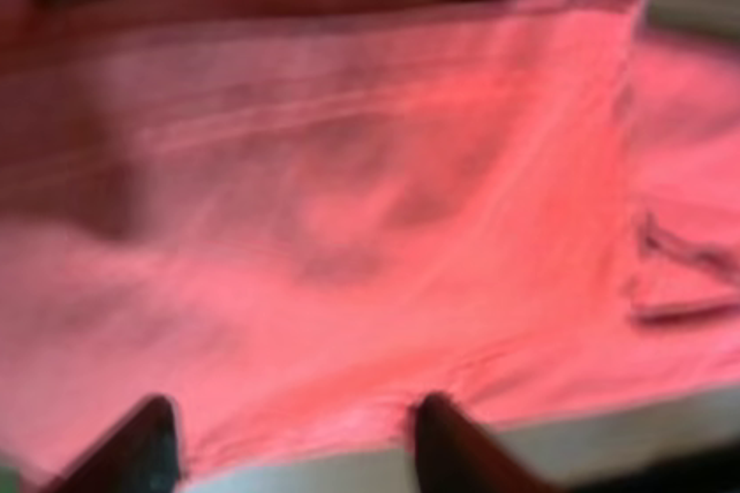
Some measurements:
fingertips to the red fabric at (x=246, y=193), full move in tool frame pls
0.011 m left, 0.017 m up and 0.056 m forward
